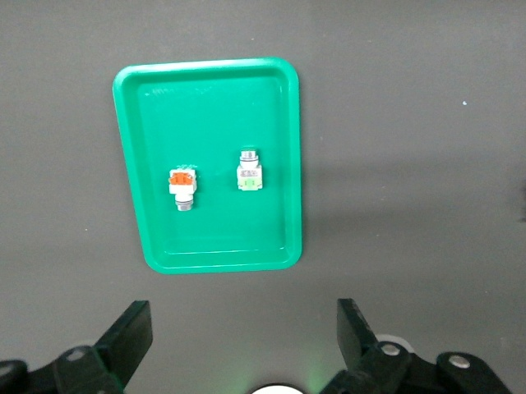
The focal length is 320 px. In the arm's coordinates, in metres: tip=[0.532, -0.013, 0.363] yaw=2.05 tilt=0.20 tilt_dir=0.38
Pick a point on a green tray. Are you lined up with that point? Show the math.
Green tray: pixel (209, 74)
Going straight down, the gripper lands at: (263, 176)
Offset right in the picture ≈ -0.075 m
Offset up in the picture ≈ 0.154 m
Picture right, in the arm's axes = (cos(yaw), sin(yaw)) = (cos(2.05), sin(2.05)) = (-0.461, 0.887)
Picture up, in the arm's axes = (-sin(yaw), cos(yaw)) = (-0.887, -0.461)
Move = offset right · picture right + offset up · picture up = -0.075 · (-0.461, 0.887) + 0.154 · (-0.887, -0.461) = (-0.102, -0.138) m
Goal = tip + move = (0.532, -0.013) + (-0.102, -0.138) = (0.430, -0.151) m
Length of the move = √((-0.102)² + (-0.138)²) = 0.172 m
Lined up (within 0.02 m)? 0.172 ≥ 0.02, so no
